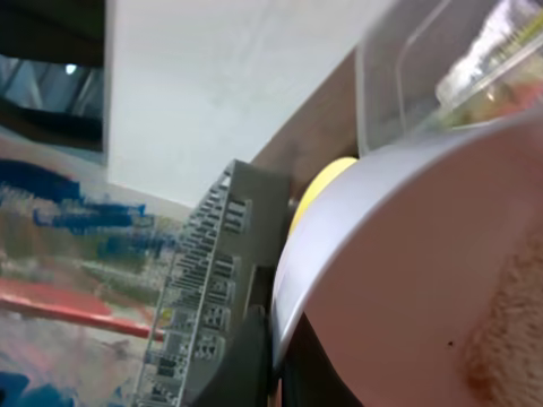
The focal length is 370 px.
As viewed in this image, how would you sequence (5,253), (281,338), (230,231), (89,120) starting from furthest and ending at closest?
(89,120), (5,253), (230,231), (281,338)

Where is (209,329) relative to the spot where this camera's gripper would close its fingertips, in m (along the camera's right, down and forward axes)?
(-0.084, 0.140, 0.413)

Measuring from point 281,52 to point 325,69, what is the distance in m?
0.078

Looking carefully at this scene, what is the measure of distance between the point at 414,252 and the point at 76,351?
116.4 centimetres

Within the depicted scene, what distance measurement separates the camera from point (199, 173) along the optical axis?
104.5 cm

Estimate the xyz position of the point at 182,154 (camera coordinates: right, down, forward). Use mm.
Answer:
(-232, -129, 957)

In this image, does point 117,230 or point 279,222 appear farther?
point 117,230

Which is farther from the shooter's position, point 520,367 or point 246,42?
point 246,42

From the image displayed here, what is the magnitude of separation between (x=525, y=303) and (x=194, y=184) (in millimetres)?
1053

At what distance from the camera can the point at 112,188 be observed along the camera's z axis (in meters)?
1.213

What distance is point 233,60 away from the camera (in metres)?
0.622

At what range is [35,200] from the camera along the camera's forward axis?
3.637 feet

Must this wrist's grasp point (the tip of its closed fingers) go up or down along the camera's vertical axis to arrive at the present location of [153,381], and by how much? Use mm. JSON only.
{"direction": "down", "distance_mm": 389}

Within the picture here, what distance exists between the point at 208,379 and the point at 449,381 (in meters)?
0.414

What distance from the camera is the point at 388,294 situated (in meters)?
0.132

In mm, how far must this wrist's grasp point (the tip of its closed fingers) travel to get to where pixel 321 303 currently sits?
32

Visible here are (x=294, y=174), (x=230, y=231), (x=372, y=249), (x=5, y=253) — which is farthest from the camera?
(x=5, y=253)

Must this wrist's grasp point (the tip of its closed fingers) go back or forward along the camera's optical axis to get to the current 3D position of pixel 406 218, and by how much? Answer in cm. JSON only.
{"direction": "forward", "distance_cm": 2.7}

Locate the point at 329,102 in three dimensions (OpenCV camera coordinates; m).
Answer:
(0.091, -0.158, 0.573)

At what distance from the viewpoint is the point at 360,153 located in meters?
0.233

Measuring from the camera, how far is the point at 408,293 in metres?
0.134

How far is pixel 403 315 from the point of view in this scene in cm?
13.5

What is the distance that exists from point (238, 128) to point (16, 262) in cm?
77.9

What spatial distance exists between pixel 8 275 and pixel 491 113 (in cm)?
121.8

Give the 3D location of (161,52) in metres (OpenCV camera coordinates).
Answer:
(-0.192, -0.263, 0.634)

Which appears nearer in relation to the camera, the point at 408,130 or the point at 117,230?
the point at 408,130

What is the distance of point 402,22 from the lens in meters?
0.260
